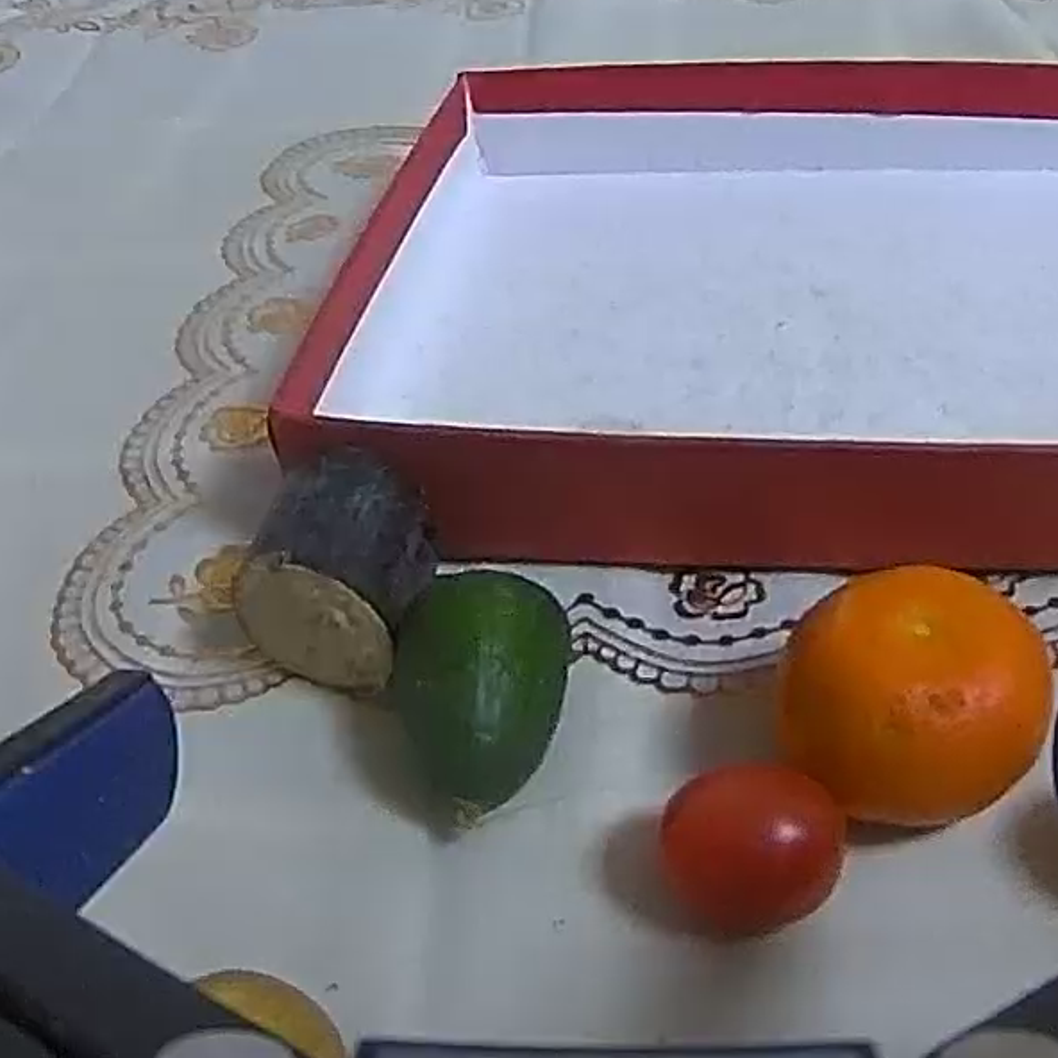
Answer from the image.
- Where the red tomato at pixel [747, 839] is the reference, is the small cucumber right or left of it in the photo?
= left
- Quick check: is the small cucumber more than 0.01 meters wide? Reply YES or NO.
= YES
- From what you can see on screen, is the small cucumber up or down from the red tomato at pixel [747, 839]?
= up
